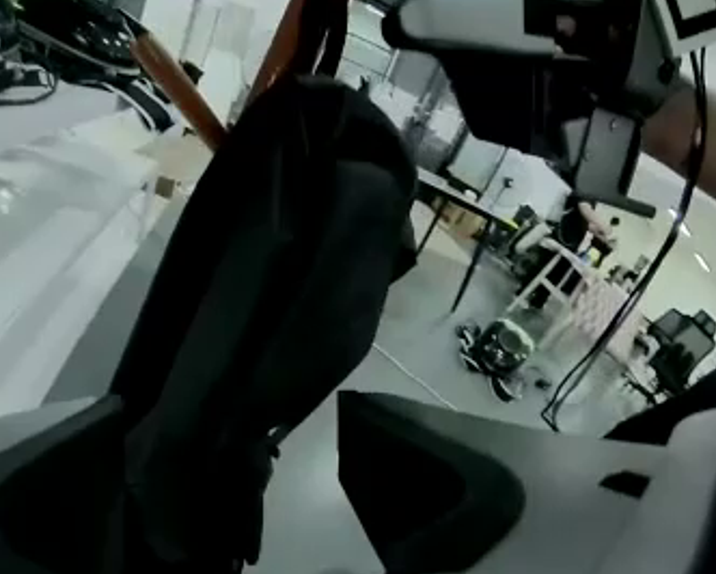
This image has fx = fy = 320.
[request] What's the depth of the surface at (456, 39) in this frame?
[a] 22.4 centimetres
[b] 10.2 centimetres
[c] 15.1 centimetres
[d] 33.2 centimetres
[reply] c
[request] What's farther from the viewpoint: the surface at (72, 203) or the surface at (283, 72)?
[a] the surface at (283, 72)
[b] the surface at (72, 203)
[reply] b
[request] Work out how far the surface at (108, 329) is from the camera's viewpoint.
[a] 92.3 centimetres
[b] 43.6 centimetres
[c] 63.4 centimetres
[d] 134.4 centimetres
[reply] a
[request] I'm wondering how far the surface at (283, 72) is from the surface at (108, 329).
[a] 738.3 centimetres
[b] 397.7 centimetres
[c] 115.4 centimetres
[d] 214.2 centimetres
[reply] c
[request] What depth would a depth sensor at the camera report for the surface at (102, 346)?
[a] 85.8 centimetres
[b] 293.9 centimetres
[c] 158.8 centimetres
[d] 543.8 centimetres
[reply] a
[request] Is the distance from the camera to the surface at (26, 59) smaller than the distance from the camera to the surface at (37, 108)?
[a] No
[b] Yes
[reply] a
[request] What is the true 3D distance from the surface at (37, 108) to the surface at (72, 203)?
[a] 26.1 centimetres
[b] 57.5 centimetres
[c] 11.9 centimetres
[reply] b
